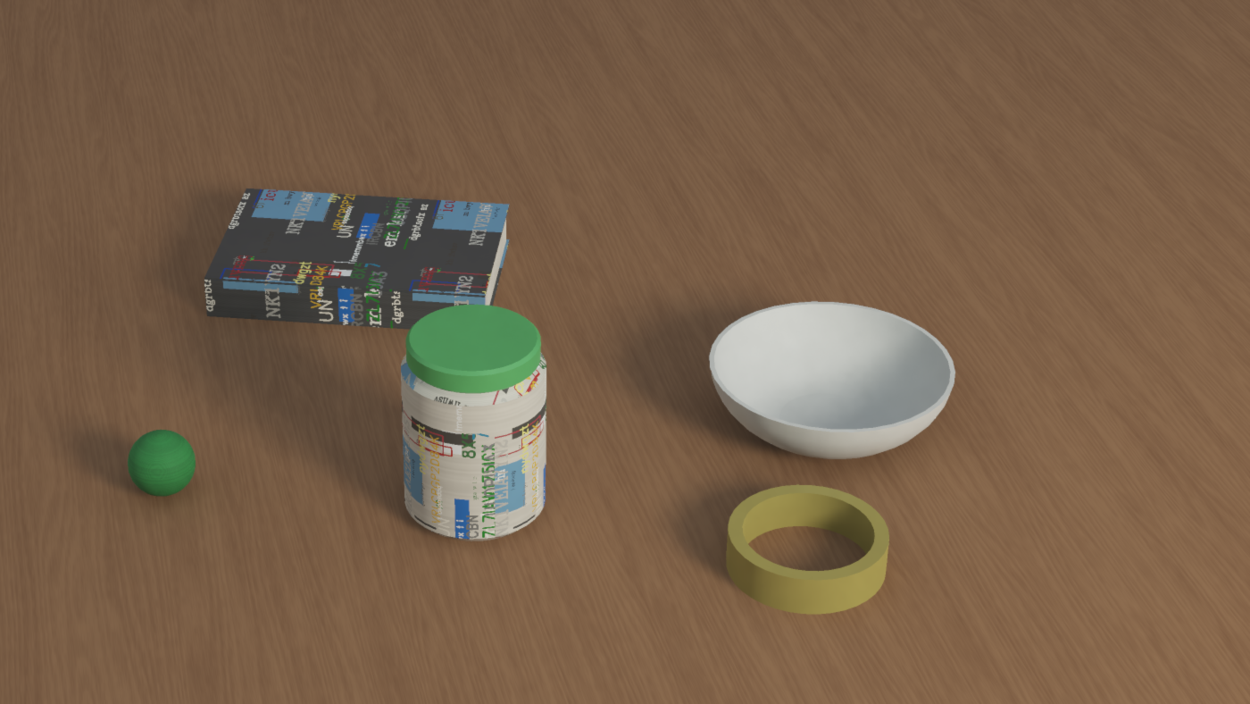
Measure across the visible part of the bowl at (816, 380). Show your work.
Physical size ≈ 15.0 cm
Edge pixels: (713, 380), (954, 380)
Size in pixels = 954 - 713 = 241 px
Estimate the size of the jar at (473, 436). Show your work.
Physical size ≈ 13.7 cm
Edge pixels: (473, 305), (473, 540)
Size in pixels = 540 - 305 = 235 px
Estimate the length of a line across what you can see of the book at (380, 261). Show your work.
Physical size ≈ 19.4 cm
Edge pixels: (216, 251), (501, 269)
Size in pixels = sqrt((501 - 216)^2 + (269 - 251)^2) = 286 px
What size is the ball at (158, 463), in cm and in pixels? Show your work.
Physical size ≈ 3.9 cm
Edge pixels: (128, 463), (195, 463)
Size in pixels = 195 - 128 = 67 px
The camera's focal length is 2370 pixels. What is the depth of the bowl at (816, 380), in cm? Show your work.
Depth = focal length * physical size / size in pixels = 2370 * 15.0 / 241 = 147.5 cm
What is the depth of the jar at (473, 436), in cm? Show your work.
Depth = focal length * physical size / size in pixels = 2370 * 13.7 / 235 = 138.2 cm
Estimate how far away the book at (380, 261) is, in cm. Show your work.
Depth = focal length * physical size / size in pixels = 2370 * 19.4 / 286 = 160.8 cm
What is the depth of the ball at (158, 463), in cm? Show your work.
Depth = focal length * physical size / size in pixels = 2370 * 3.9 / 67 = 138.0 cm
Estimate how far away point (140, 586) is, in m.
1.344
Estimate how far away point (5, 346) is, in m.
1.558
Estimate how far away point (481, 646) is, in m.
1.305
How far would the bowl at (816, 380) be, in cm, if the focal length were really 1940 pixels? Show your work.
Depth = focal length * physical size / size in pixels = 1940 * 15.0 / 241 = 120.7 cm
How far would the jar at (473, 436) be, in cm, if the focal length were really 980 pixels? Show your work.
Depth = focal length * physical size / size in pixels = 980 * 13.7 / 235 = 57.1 cm
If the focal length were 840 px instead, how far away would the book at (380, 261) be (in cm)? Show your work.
Depth = focal length * physical size / size in pixels = 840 * 19.4 / 286 = 57.0 cm
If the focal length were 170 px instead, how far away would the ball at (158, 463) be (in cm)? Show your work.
Depth = focal length * physical size / size in pixels = 170 * 3.9 / 67 = 9.9 cm
